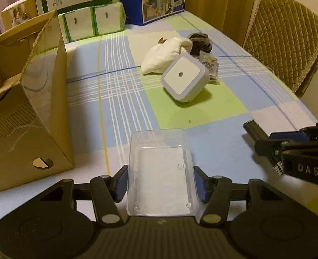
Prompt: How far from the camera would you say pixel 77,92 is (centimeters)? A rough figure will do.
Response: Approximately 28 centimeters.

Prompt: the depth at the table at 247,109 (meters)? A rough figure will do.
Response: Approximately 0.26 meters.

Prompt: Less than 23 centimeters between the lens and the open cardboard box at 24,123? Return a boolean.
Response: True

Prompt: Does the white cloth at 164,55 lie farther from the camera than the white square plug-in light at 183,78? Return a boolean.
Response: True

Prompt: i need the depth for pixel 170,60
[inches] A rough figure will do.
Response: Approximately 11 inches.

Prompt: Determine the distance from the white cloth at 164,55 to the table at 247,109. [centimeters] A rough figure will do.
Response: Approximately 17 centimeters.

